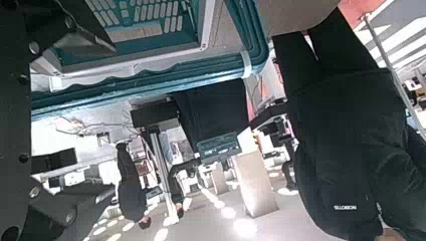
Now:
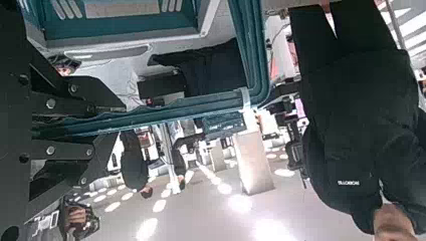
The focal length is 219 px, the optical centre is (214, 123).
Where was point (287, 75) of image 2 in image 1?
[277, 97]
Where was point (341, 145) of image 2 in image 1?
[333, 167]
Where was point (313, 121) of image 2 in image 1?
[303, 142]
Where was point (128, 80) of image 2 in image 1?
[121, 109]
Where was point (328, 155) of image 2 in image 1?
[321, 178]
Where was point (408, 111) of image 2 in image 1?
[397, 131]
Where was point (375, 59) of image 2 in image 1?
[356, 79]
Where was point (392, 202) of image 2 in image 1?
[392, 227]
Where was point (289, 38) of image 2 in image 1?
[275, 60]
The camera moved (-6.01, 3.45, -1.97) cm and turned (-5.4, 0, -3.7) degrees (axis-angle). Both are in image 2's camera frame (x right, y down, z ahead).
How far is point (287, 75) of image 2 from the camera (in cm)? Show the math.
In image 1: (277, 97)
Lens distortion: small
Without the rotation = (277, 97) rotated by (5.4, 0, 3.7) degrees = (280, 80)
Parallax in x = 280 - 287 = -7 px, too small to triangulate
Depth ≈ 189.5 cm
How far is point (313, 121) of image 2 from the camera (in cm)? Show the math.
In image 1: (303, 142)
Lens distortion: small
Without the rotation = (303, 142) rotated by (5.4, 0, 3.7) degrees = (302, 127)
Parallax in x = 302 - 313 = -11 px
Pixels from centre = 302 - 214 = 88 px
Depth = (focal length * move right - pixels from centre * move ahead) / parallax = (219 * (-6.01) - 88 * (-1.97)) / (-11) = (-1316.19 - (-173.36)) / (-11) = -1142.83 / (-11) = 103.9 cm
